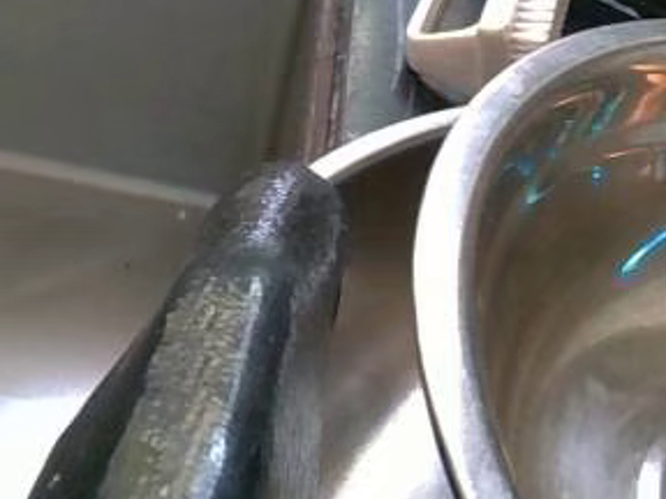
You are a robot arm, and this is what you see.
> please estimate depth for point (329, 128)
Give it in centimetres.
Its depth is about 20.5 cm.
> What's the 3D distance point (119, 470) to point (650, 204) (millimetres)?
Close to 121 mm.
